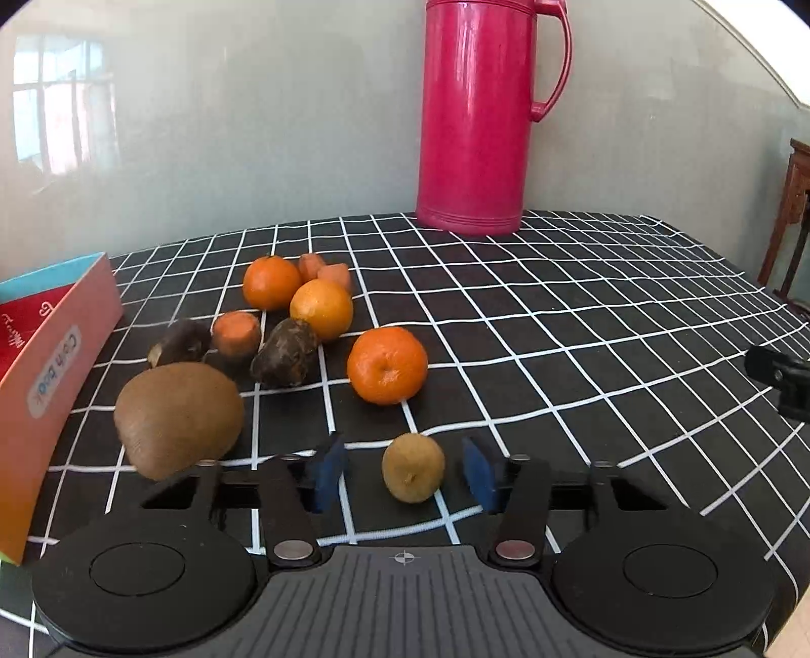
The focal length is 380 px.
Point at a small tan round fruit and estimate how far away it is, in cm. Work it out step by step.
Position in the image: (414, 458)
Opposite edges: (381, 468), (444, 468)
Apparent span = 444 - 381 = 63 px
Actual span ≈ 2.5 cm
Depth = focal length * actual span / apparent span = 380 * 2.5 / 63 = 15.1 cm
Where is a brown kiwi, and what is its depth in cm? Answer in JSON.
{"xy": [181, 414], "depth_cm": 13.4}
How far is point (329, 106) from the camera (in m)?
0.395
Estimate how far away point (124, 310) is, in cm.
26.9
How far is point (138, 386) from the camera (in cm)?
13.3
